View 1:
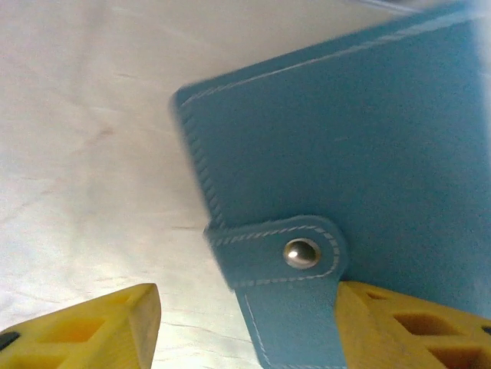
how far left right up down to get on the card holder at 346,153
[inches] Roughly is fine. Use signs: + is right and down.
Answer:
[1, -2]
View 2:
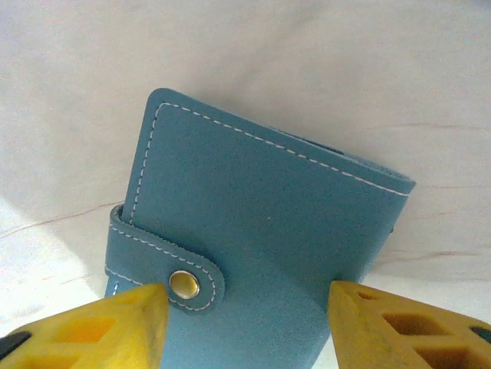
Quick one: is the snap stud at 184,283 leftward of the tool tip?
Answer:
Yes.
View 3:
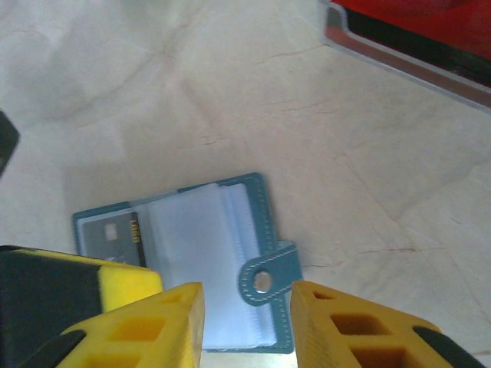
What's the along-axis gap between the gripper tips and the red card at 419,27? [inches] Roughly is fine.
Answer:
3
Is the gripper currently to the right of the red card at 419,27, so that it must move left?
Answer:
No.
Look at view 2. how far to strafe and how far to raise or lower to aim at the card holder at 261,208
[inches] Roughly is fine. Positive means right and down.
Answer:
[0, -1]
